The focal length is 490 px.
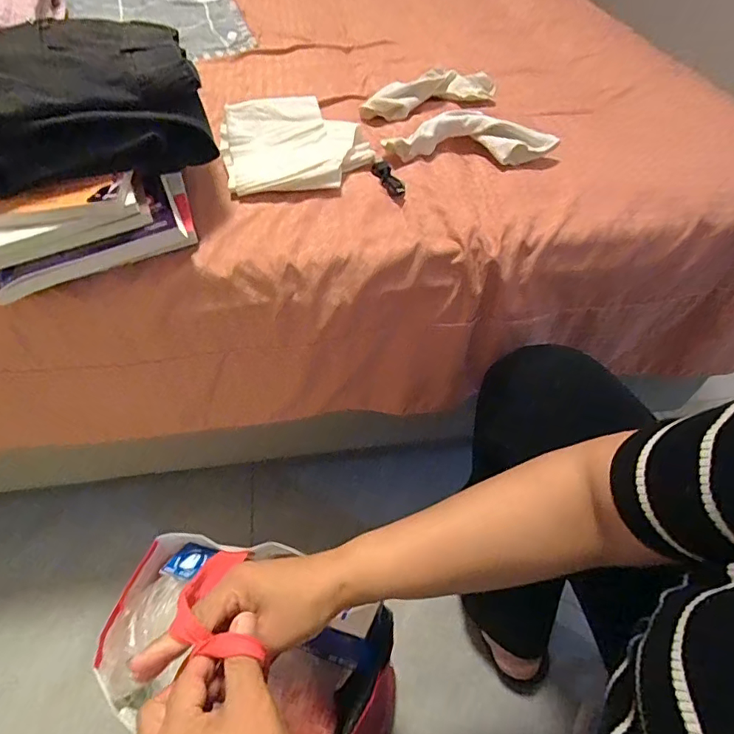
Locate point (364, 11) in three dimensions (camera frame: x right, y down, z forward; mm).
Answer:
(-5, -704, 961)

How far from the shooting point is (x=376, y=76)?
0.77m

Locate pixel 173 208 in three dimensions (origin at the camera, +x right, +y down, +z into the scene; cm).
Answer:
(-18.3, -14.9, 45.8)

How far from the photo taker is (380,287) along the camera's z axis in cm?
50.4

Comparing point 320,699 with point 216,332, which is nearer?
point 320,699

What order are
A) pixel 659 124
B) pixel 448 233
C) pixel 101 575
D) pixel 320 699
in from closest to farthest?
pixel 320 699
pixel 448 233
pixel 659 124
pixel 101 575

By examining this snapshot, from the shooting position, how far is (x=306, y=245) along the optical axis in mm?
485

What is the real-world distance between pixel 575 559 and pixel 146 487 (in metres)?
0.72

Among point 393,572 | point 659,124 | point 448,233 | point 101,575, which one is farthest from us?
point 101,575

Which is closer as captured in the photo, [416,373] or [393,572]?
[393,572]

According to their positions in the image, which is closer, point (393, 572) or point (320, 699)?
point (393, 572)

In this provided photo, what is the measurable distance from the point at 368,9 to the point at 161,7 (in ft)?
1.32

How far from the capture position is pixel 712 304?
1.902 ft

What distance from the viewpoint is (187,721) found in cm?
27.5

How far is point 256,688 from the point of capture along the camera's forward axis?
29.1 cm

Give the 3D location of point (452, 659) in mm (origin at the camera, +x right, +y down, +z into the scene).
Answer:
(122, 418, 692)

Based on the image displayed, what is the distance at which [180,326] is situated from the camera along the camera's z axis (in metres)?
0.50

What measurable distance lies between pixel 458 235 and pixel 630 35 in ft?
2.12

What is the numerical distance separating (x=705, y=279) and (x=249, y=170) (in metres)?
0.52

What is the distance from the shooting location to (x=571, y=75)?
722mm

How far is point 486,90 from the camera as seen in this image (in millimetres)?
665

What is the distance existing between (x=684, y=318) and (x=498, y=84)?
16.13 inches

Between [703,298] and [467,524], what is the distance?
437 millimetres
